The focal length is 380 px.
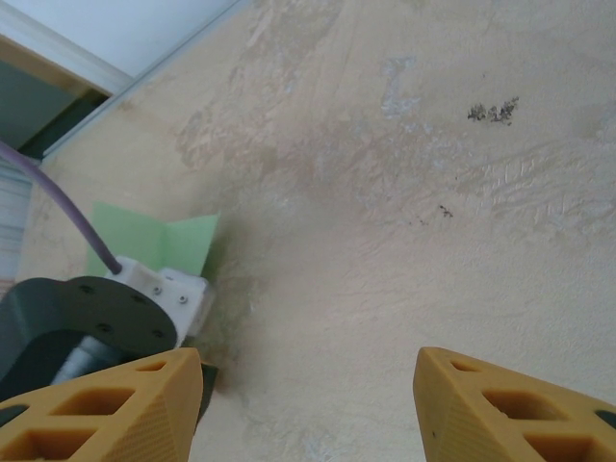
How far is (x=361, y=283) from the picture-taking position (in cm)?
28.3

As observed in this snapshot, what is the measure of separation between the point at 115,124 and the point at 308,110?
0.382 m

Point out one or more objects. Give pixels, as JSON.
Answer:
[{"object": "paper", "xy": [159, 241]}]

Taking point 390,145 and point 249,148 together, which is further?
point 249,148

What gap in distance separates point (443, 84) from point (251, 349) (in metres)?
0.264

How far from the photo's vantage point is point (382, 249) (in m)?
0.279

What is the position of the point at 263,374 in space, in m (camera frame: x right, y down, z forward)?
(-0.035, 0.121, 0.314)

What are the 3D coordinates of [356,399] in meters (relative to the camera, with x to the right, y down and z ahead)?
(0.035, 0.119, 0.263)

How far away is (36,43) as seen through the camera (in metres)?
0.566

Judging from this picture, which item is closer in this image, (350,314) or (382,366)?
(382,366)

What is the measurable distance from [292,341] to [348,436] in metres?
0.081

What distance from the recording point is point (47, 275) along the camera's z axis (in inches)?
23.66

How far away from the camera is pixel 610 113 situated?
217 millimetres

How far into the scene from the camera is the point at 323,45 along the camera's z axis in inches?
14.30

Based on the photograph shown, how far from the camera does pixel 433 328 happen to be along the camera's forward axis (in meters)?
0.245

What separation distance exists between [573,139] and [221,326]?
0.308 m

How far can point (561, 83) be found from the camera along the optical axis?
0.235 meters
